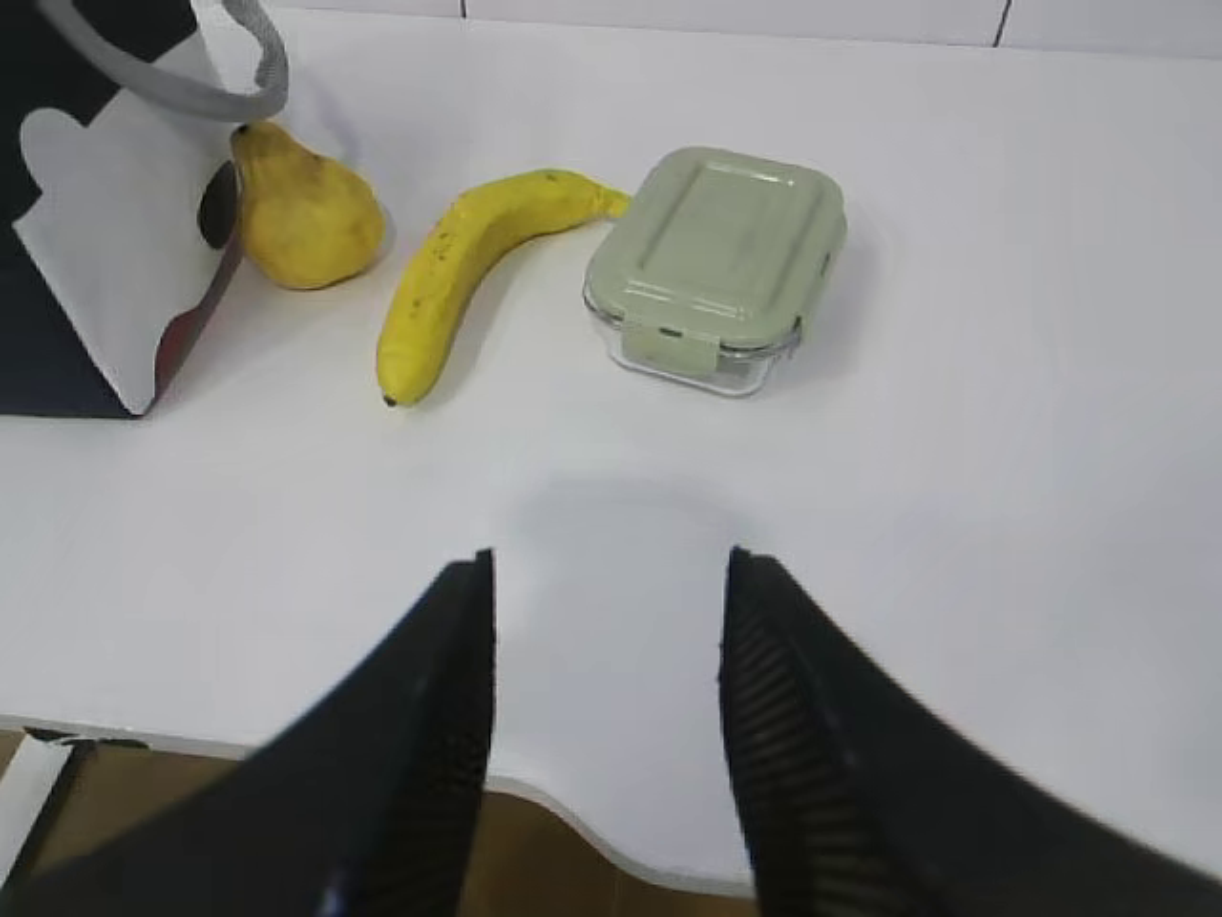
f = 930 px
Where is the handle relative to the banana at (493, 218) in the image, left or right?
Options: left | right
left
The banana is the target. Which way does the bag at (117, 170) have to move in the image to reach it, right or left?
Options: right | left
right
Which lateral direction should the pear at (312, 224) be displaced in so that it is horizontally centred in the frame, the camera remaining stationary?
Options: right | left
right
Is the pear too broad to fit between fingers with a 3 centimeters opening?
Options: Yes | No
Yes
